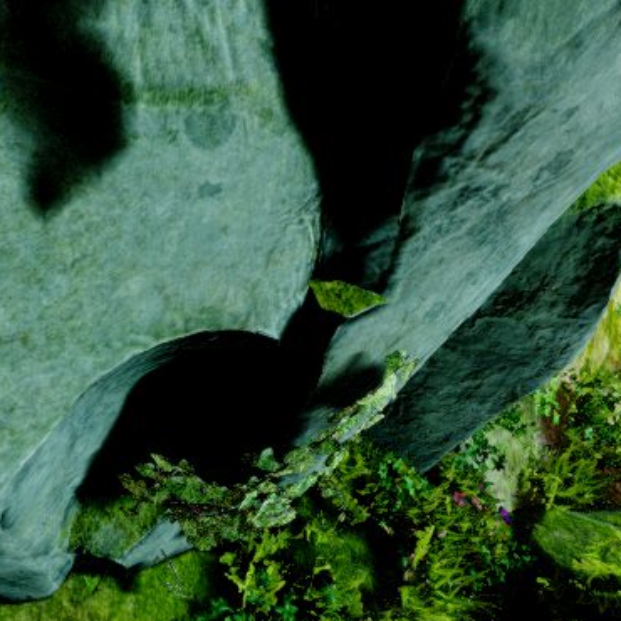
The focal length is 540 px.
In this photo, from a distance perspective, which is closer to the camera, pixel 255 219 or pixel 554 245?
pixel 255 219

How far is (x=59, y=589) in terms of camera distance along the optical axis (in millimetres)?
3229

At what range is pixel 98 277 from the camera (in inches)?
60.3

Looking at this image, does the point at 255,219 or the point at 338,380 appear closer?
the point at 255,219

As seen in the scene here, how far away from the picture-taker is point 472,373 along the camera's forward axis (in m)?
4.03

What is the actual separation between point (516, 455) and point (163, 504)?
12.9 feet

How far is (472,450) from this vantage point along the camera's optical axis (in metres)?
5.31

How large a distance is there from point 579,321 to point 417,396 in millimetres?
1241

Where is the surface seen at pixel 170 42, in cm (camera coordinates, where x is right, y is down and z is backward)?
(-37, -70, -136)

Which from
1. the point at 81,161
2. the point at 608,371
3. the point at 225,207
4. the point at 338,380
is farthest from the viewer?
the point at 608,371

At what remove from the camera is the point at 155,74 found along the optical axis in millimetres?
1370

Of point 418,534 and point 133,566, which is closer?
point 133,566

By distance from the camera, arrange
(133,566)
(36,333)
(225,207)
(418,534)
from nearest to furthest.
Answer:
1. (36,333)
2. (225,207)
3. (133,566)
4. (418,534)

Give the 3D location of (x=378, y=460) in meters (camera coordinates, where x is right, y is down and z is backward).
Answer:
(0.56, 1.27, -4.65)

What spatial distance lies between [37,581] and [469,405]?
10.4 feet

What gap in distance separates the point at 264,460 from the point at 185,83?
205 centimetres

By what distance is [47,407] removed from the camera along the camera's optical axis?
1632 mm

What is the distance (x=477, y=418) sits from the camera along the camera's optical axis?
4.42m

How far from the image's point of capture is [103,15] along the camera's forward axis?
124cm

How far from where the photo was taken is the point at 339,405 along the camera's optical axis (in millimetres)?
2676

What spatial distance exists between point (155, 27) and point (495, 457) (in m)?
5.27

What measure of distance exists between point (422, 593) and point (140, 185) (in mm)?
3486

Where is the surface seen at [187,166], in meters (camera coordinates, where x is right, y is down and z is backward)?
(-0.36, -0.42, -1.53)
